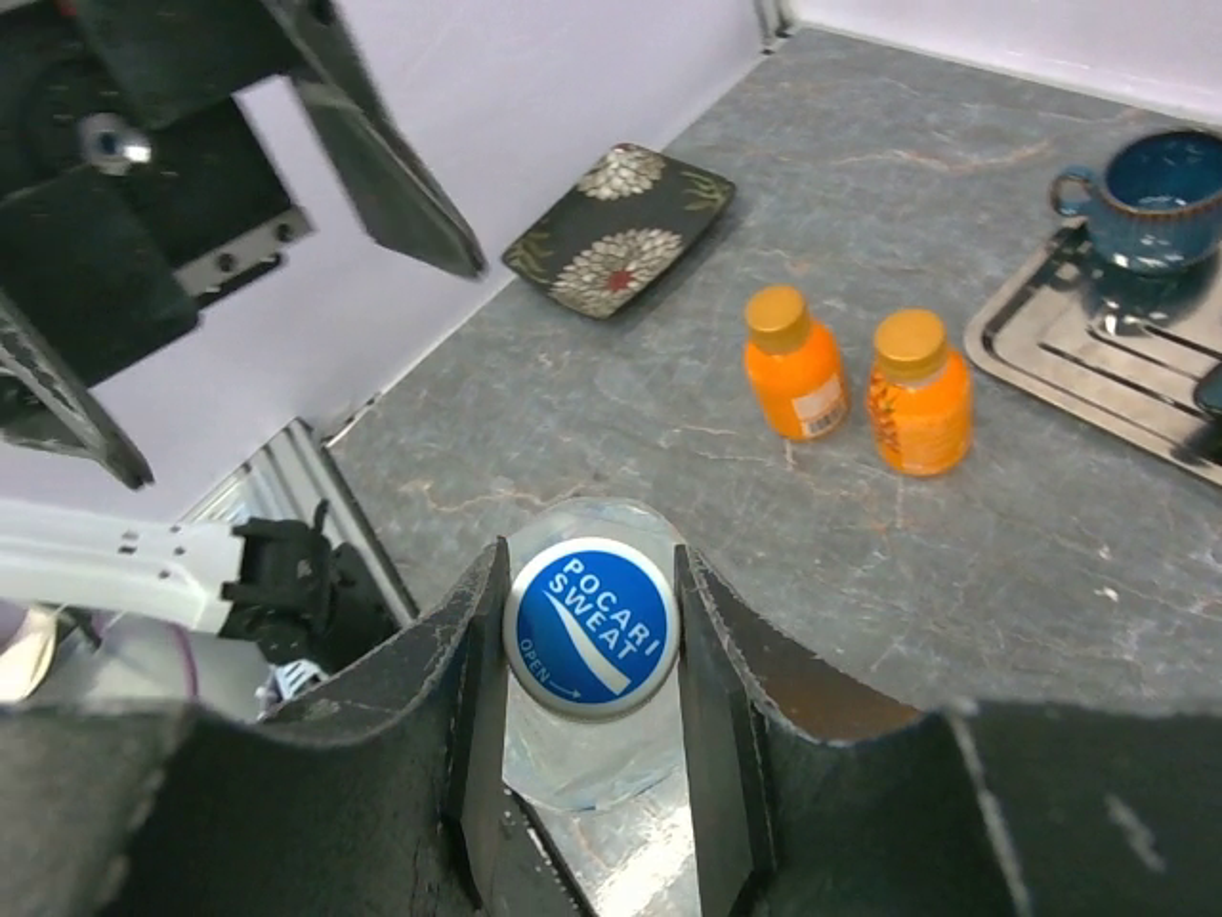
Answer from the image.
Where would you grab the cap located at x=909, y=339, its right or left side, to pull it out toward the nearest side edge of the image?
right

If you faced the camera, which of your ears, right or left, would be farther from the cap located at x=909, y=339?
right

